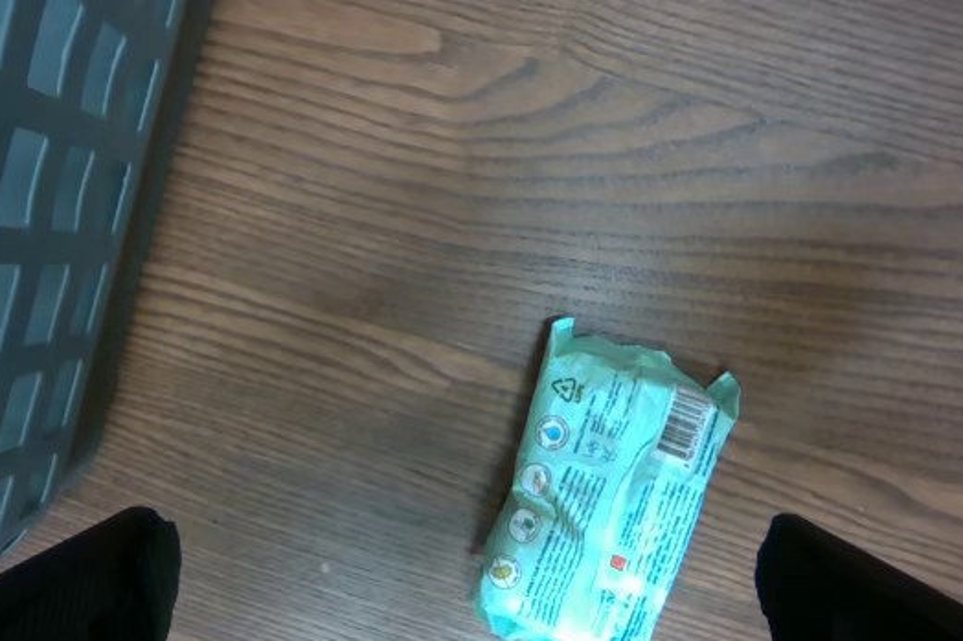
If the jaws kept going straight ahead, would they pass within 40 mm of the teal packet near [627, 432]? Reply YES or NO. NO
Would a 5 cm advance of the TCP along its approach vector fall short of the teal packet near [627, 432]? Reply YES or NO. YES
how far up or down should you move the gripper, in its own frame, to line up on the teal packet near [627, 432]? down: 61 mm
